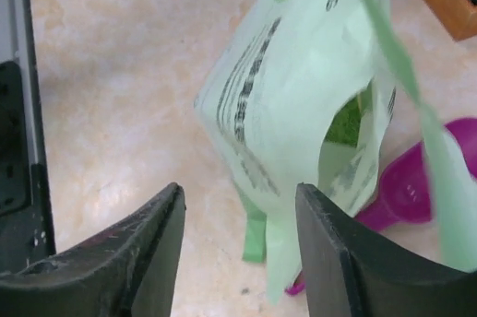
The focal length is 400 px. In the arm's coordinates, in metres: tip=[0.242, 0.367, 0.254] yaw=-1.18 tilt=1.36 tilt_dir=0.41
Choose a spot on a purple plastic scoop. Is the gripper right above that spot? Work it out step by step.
Purple plastic scoop: at (400, 205)
Where the gripper would land: (266, 282)
Offset right in the image ≈ 0.121 m
Offset up in the image ≈ 0.059 m
Image right, in the arm's axes = (cos(yaw), sin(yaw)) = (cos(-1.18), sin(-1.18)) = (0.381, -0.925)
Image up, in the arm's axes = (-sin(yaw), cos(yaw)) = (0.925, 0.381)
Move = offset right × image right + offset up × image up = 0.121 × (0.381, -0.925) + 0.059 × (0.925, 0.381) = (0.101, -0.089) m
Goal = tip + move = (0.242, 0.367) + (0.101, -0.089) = (0.343, 0.278) m
Distance to move = √(0.101² + (-0.089)²) = 0.135 m
Lined up (within 0.02 m)? 0.135 ≥ 0.02, so no
